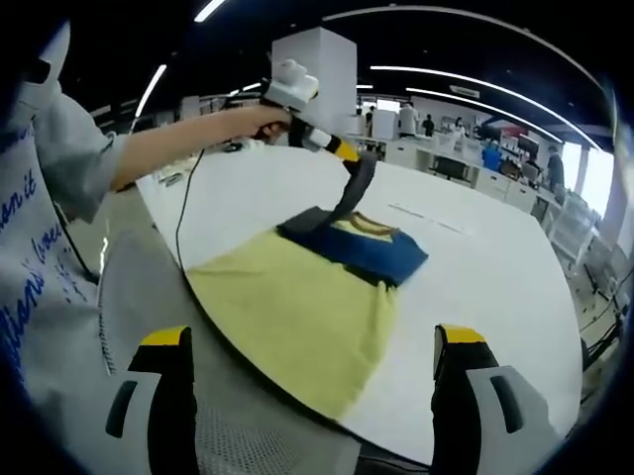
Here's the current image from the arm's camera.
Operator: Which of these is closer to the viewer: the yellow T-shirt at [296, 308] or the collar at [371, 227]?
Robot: The yellow T-shirt
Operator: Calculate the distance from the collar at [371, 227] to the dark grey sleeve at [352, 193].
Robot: Approximately 18.3 centimetres
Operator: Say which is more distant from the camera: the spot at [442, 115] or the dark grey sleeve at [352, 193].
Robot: The spot at [442, 115]
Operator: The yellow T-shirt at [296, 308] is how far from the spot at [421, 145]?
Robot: Approximately 259.2 centimetres
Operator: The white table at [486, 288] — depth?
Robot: Approximately 31.7 centimetres
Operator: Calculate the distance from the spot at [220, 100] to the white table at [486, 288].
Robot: Approximately 750.3 centimetres
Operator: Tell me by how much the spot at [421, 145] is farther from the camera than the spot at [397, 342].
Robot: Approximately 189.3 centimetres
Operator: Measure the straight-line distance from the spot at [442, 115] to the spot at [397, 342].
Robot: Approximately 718.3 centimetres
